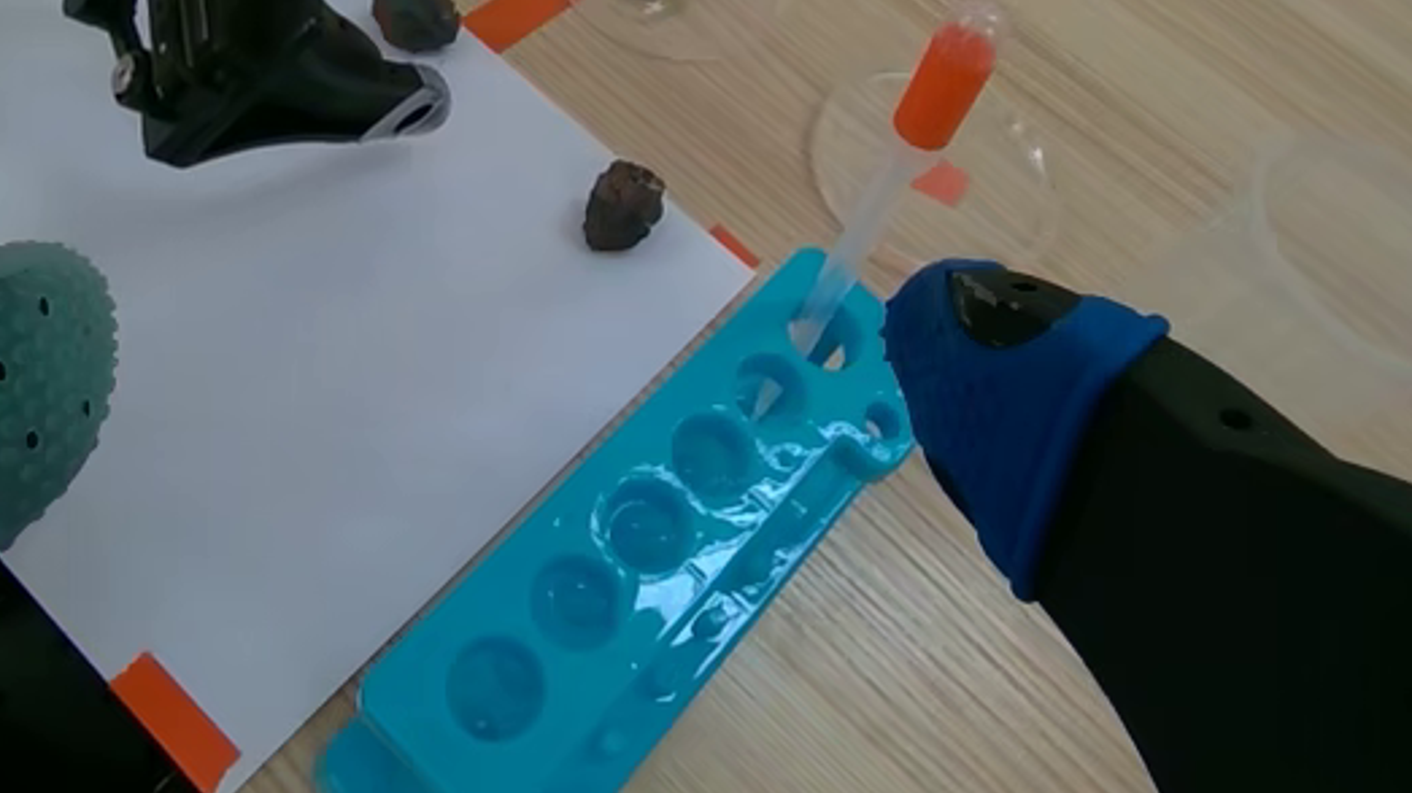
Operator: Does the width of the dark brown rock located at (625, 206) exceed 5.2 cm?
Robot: No
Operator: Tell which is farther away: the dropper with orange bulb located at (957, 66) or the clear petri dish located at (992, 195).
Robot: The clear petri dish
